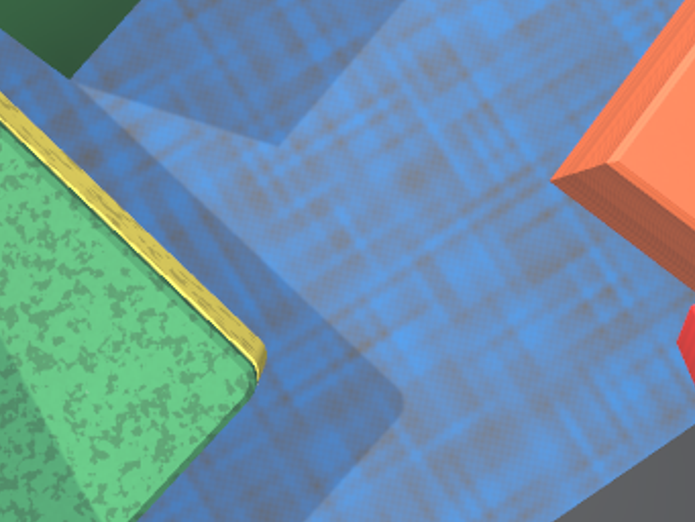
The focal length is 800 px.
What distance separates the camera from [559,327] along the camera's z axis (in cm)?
15.1

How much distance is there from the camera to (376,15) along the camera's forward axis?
0.15 metres

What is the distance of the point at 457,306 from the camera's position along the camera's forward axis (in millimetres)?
150

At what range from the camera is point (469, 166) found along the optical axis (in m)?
0.15

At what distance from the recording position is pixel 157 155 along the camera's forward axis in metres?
0.15

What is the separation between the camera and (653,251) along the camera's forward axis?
14.6 centimetres

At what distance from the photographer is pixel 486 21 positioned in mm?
150

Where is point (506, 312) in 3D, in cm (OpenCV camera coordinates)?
(2.9, 0.9, 15.1)

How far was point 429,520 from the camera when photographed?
0.493 feet

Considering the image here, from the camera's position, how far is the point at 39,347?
11.3 cm
